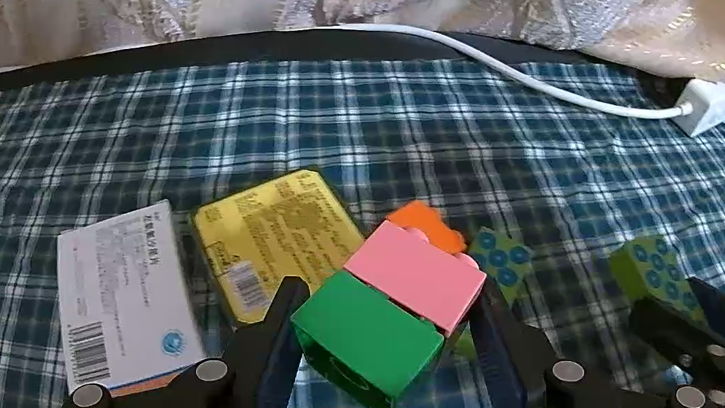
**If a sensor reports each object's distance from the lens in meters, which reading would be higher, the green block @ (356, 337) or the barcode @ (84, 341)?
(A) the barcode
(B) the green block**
(A)

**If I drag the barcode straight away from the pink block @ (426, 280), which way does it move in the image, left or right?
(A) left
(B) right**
(A)

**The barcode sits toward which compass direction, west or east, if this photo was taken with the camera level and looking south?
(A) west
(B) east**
(B)

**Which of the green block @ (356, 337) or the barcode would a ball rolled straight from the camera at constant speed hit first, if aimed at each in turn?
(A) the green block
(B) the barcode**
(A)

